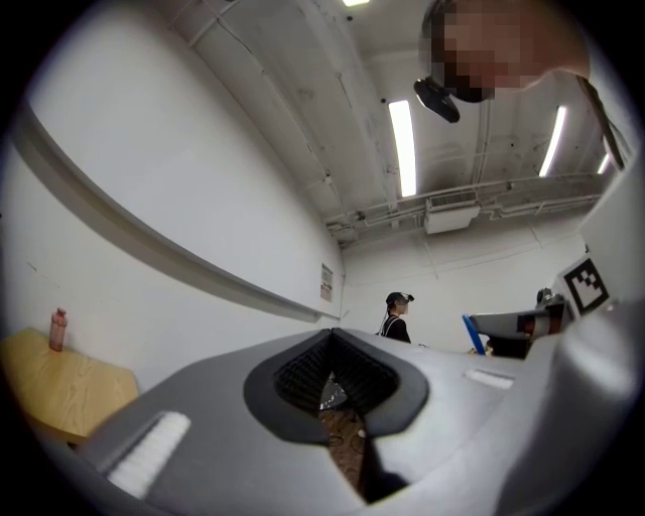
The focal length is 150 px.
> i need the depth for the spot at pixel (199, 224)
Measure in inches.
30
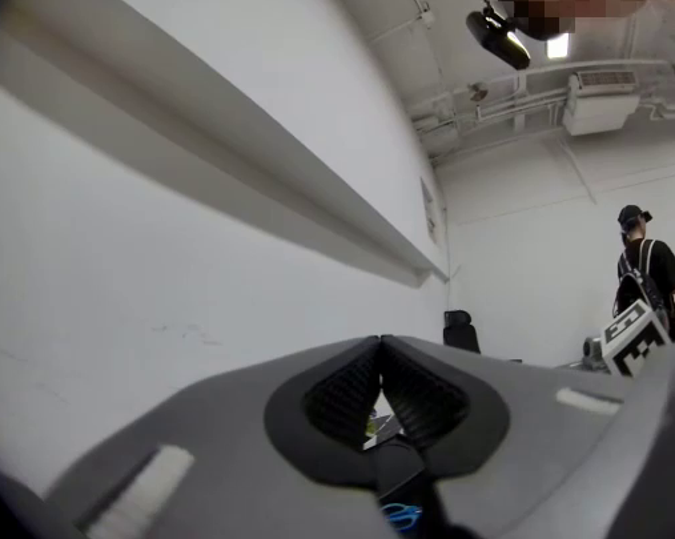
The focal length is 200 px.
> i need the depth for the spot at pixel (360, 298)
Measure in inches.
33
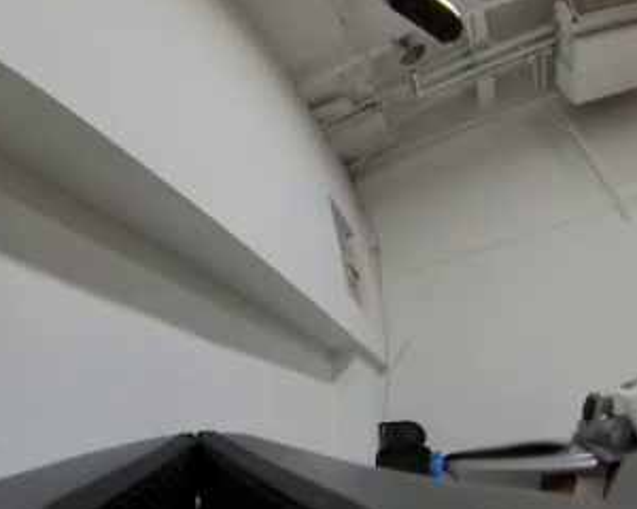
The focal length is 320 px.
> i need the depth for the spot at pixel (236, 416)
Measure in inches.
29
